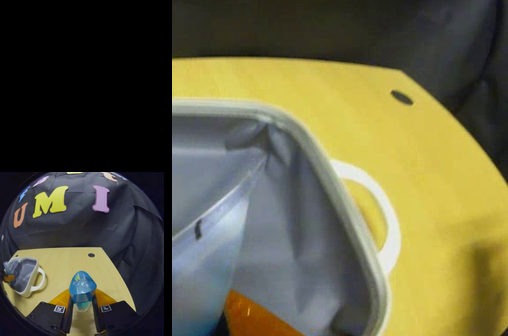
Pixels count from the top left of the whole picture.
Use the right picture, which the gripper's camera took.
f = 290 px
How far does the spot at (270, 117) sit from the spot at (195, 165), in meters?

0.09 m

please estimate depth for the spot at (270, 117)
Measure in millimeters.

275 mm

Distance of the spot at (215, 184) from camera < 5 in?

No

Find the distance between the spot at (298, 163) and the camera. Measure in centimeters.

28 cm

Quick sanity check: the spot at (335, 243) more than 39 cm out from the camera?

No

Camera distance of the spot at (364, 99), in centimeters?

53 cm

